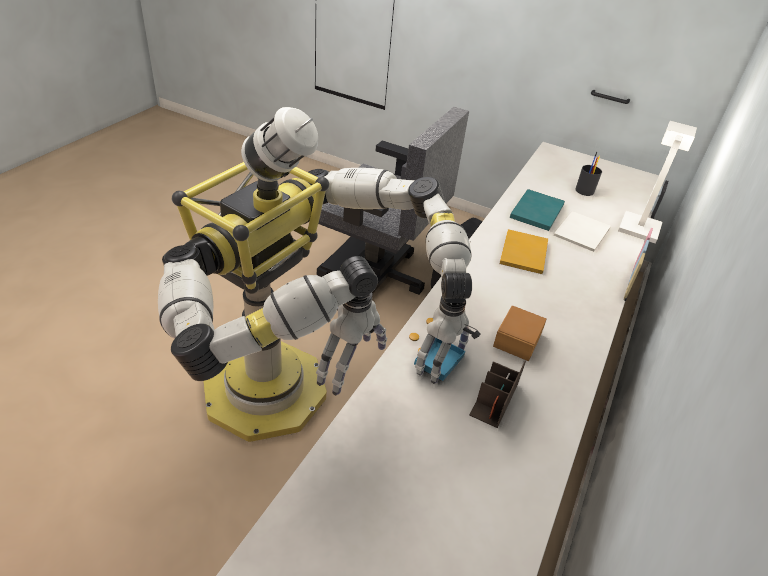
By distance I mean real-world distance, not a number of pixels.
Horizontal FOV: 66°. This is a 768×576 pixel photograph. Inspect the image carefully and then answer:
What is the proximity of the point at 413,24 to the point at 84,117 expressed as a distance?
8.804 ft

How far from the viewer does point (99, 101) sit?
15.311 feet

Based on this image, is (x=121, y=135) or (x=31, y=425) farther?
(x=121, y=135)

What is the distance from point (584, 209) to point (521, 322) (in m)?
1.103

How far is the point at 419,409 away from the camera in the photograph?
1947 mm

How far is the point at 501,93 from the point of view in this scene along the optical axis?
3.692 meters

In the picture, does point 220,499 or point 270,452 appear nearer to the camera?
point 220,499

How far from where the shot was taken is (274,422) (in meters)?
2.695

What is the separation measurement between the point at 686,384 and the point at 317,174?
1556mm

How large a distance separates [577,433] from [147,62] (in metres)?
4.637

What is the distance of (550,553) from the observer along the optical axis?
237.9cm

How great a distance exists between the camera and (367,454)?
1799 mm

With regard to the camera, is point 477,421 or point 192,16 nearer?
point 477,421

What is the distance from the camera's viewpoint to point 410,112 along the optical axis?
4.064 meters

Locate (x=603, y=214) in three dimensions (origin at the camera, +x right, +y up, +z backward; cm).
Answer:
(110.9, 37.1, -298.9)

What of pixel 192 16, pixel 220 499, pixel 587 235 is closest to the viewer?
pixel 220 499

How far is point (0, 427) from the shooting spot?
2610 mm

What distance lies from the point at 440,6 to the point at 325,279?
265.2 cm

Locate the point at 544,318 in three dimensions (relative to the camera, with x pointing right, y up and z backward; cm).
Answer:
(60.1, -11.4, -221.6)

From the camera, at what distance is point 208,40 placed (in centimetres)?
454.2

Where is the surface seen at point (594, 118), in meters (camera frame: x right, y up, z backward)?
(1.249, 1.006, -3.511)

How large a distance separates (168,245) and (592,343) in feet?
8.614

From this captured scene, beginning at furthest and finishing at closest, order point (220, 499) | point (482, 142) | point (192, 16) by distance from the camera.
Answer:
point (192, 16) > point (482, 142) > point (220, 499)
